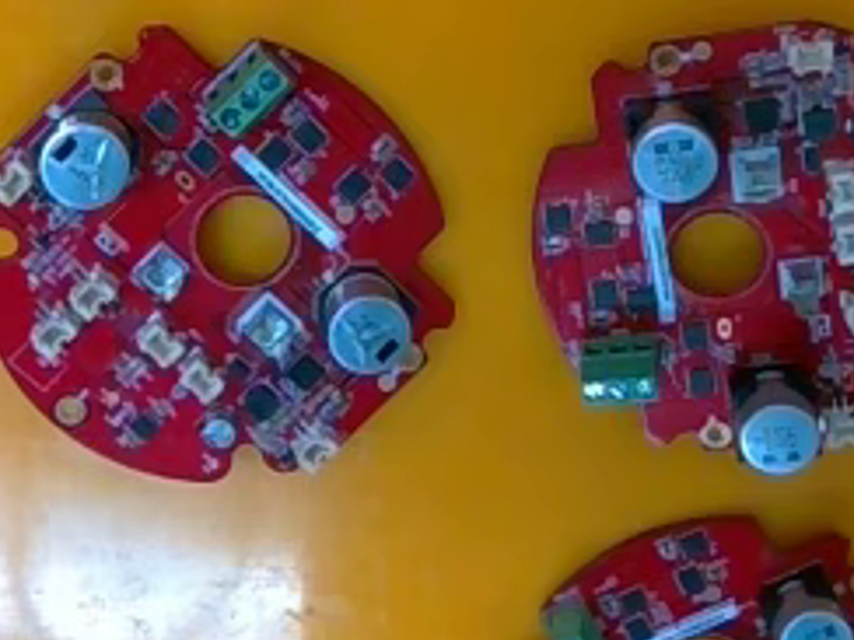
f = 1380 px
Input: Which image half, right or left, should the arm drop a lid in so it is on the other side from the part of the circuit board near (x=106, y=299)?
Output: right
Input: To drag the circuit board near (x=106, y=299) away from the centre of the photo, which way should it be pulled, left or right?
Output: left
